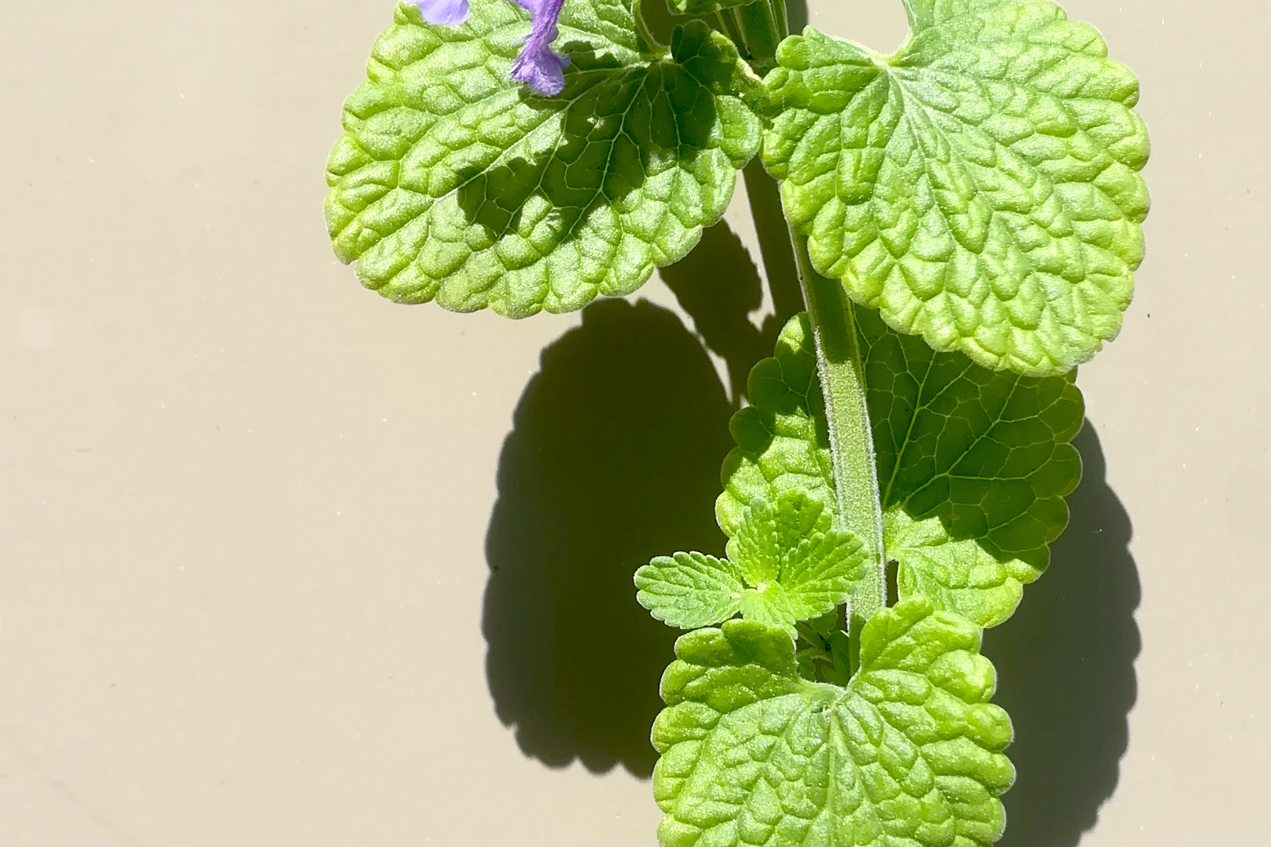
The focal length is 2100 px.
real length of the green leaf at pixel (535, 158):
28 mm
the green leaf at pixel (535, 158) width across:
20 mm
